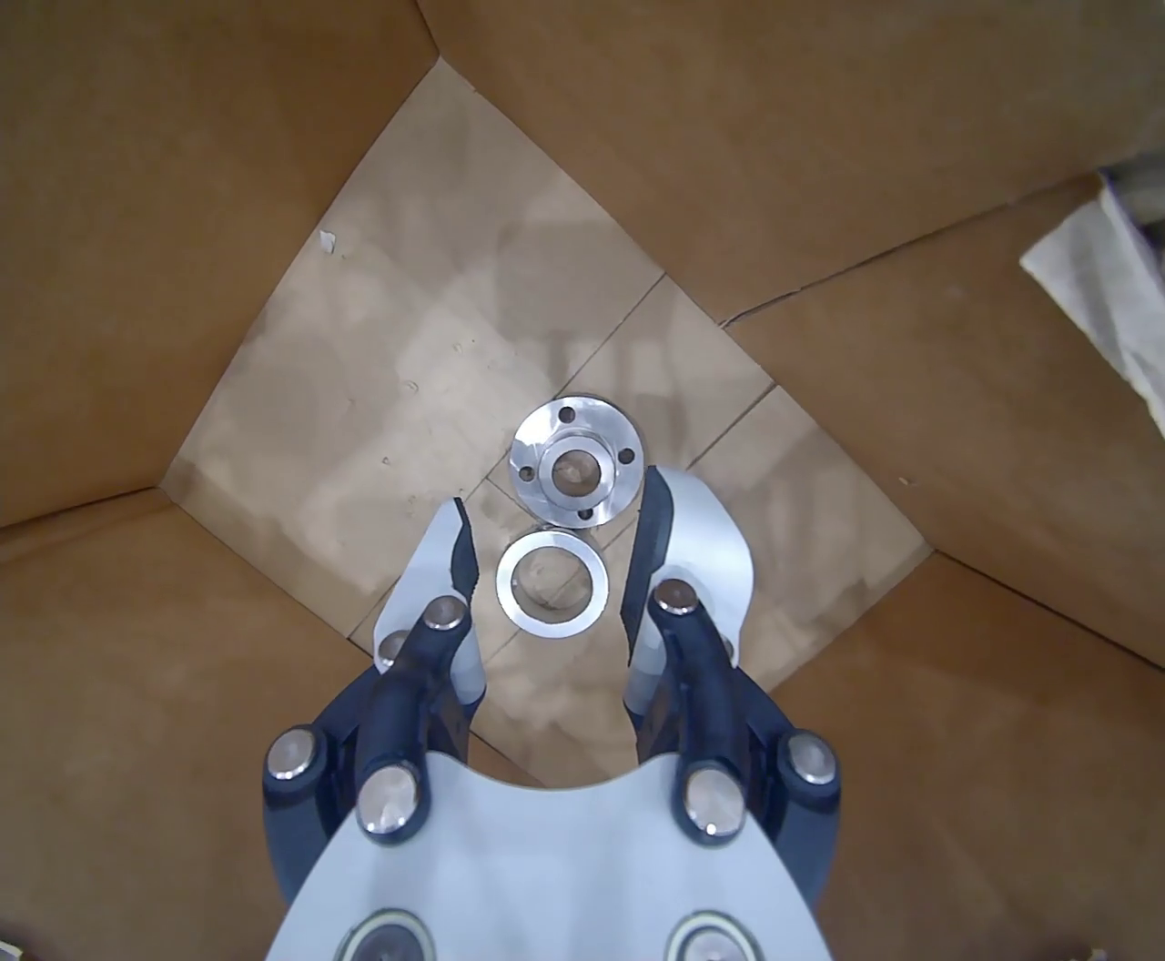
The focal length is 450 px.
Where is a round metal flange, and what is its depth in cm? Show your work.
Location: (575, 472)
Edges: (516, 492), (636, 432)
Apparent size = √((636 − 516)² + (492 − 432)²) = 134 px
Actual size ≈ 5.9 cm
Depth = focal length × actual size ÷ apparent size = 450 × 5.9 ÷ 134 = 19.8 cm
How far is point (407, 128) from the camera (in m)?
0.176
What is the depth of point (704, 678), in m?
0.074
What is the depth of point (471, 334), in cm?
19.2
